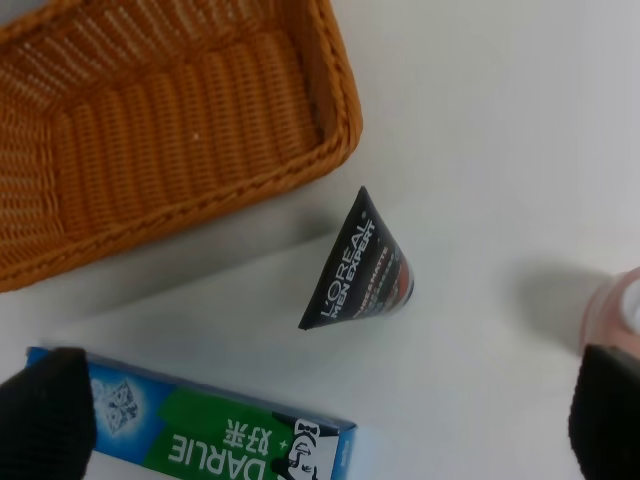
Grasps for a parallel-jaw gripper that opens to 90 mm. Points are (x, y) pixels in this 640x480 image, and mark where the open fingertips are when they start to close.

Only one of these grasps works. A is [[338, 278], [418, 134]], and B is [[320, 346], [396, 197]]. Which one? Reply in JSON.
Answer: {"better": "B", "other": "finger_hits_object"}

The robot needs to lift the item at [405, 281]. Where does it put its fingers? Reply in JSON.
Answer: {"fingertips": [[321, 345], [385, 192]]}

